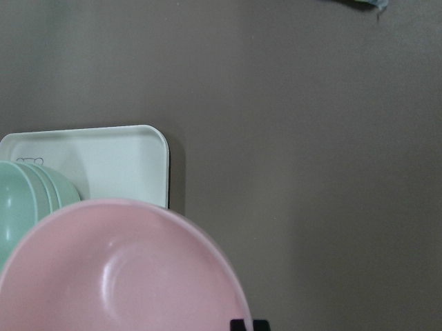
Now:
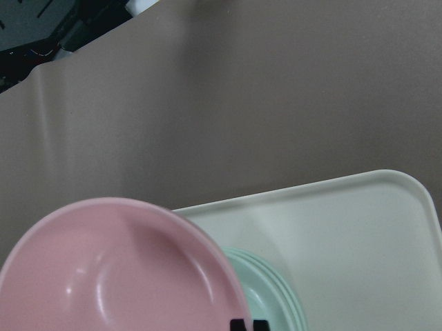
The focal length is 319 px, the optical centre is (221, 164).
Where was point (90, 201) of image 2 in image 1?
out of view
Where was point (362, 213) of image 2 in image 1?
[135, 155]
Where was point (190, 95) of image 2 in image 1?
[52, 41]
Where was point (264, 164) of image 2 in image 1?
[89, 108]
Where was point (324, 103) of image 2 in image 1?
[132, 68]
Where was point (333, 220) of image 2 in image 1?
[119, 157]
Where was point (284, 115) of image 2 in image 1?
[107, 72]
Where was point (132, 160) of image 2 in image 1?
[8, 88]
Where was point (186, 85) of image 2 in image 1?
[50, 32]
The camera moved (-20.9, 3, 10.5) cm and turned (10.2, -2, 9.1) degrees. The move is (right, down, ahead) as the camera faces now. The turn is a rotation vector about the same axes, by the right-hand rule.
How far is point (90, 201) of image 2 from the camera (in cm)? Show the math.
Same point in image 1: out of view, so can't triangulate
Depth by eye ~ 19.5 cm
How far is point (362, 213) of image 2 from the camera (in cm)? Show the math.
Same point in image 1: (135, 155)
Lens distortion: small
With the camera's turn undone = (135, 155) rotated by (-10.2, 2, -9.1) degrees = (150, 225)
Disparity in x = 150 - 362 = -212 px
Pixels from centre = 150 - 221 = -71 px
Depth = (focal length * move right - pixels from centre * move ahead) / disparity = (319 * (-20.9) - (-71) * 10.5) / (-212) = (-6667.1 - (-745.5)) / (-212) = -5921.6 / (-212) = 27.9 cm
